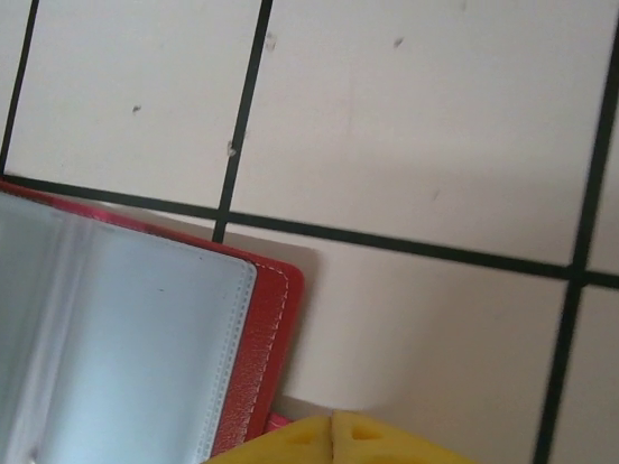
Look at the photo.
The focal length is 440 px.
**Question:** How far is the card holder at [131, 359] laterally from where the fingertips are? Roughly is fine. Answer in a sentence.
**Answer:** The lateral move that lines the hand up with the card holder at [131, 359] is 61 mm left.

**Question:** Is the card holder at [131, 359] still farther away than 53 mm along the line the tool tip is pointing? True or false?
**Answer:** false

